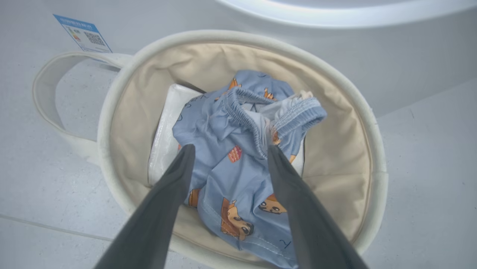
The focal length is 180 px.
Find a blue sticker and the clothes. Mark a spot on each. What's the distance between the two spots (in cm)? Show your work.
Blue sticker: at (83, 33), depth ≈ 30.3 cm
Clothes: at (223, 123), depth ≈ 19.2 cm
Gap across the image ≈ 30.0 cm
Depth gap = 30.3 - 19.2 = 11.1 cm
Straight-line distance = sqrt(gap across the image^2 + depth gap^2) = sqrt(30.0^2 + 11.1^2) = 32.0 cm
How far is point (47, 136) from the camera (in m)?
0.347
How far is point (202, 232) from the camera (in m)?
0.184
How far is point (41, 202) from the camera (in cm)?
31.8
